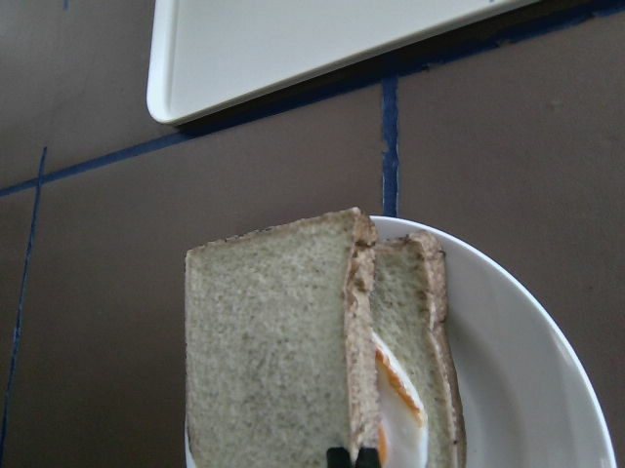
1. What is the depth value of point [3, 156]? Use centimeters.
56.4
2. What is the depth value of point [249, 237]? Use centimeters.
17.9
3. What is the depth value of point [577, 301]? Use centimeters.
18.8
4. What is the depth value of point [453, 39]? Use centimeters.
24.3
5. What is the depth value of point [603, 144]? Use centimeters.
19.4
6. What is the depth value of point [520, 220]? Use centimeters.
20.7
